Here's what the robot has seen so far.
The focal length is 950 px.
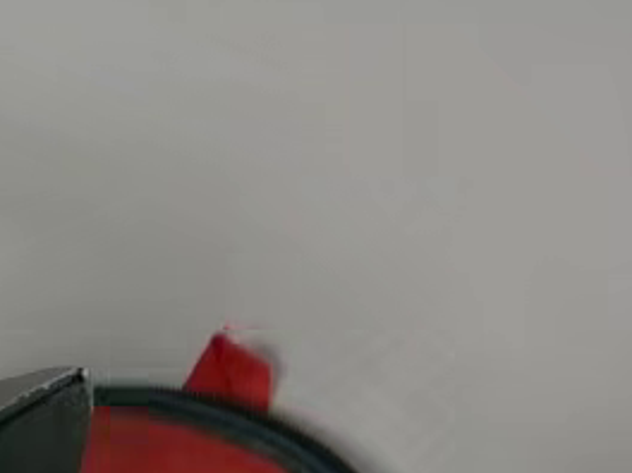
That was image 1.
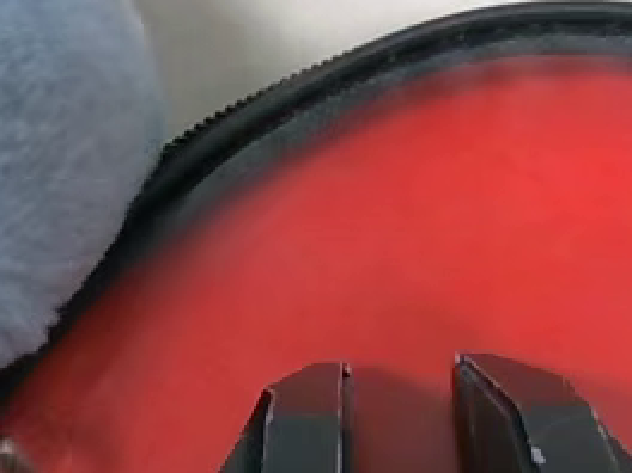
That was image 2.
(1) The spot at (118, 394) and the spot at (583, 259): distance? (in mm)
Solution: 56
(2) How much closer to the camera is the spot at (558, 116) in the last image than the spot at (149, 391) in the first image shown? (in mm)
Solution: 140
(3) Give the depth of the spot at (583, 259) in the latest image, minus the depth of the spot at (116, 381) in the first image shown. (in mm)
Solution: -164
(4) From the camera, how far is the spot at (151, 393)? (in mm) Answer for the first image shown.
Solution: 261
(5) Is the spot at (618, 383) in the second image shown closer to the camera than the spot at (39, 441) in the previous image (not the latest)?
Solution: no
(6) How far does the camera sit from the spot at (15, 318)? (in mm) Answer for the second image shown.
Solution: 91
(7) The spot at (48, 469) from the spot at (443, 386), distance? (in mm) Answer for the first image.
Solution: 191
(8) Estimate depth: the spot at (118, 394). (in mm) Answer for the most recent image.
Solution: 103
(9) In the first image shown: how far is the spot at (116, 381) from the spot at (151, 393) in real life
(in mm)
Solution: 21
